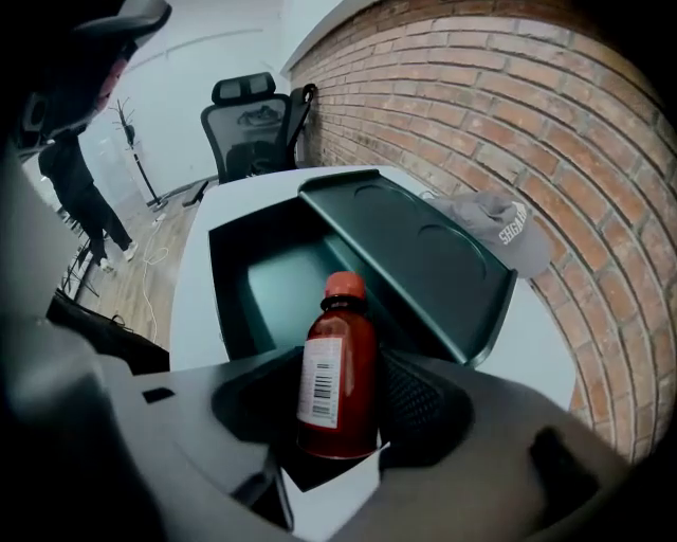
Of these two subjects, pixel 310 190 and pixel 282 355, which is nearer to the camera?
pixel 282 355

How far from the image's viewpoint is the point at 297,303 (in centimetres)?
17.5

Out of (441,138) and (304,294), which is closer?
(304,294)

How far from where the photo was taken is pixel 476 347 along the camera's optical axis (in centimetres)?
9.1

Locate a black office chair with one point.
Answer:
(254,123)

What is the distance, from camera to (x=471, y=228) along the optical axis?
0.21 m

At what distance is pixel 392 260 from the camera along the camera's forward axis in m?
0.13

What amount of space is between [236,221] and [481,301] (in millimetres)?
264

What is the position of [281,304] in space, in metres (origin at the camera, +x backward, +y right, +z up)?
(-0.173, -0.067, -0.038)

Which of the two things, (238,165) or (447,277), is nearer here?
(447,277)

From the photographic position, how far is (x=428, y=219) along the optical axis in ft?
0.57

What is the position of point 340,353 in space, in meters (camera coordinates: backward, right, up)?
(-0.078, -0.001, -0.043)

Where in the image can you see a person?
(79,179)

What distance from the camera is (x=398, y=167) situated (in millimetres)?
506

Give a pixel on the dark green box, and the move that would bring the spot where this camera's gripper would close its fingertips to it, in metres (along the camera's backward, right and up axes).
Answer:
[269,278], offset (-0.082, -0.083, 0.043)

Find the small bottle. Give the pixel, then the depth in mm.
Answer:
(336,364), 75 mm

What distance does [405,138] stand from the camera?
42.4cm

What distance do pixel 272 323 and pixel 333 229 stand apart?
0.390 ft

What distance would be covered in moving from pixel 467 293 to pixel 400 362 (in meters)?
0.10

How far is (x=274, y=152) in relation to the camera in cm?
79.8

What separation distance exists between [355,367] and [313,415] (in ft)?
0.11
